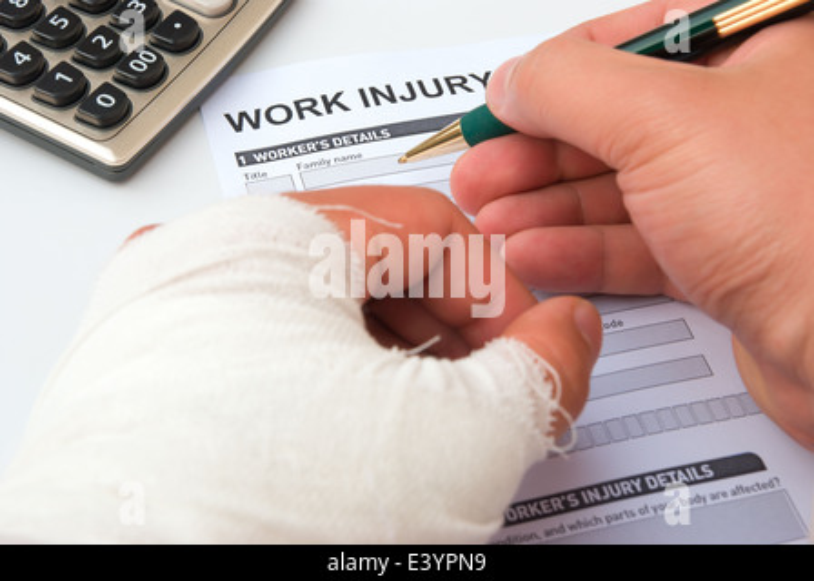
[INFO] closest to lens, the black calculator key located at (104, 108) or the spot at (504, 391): spot at (504, 391)
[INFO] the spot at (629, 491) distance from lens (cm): 25.4
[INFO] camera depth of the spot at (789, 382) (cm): 26.1
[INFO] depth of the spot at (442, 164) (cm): 30.3
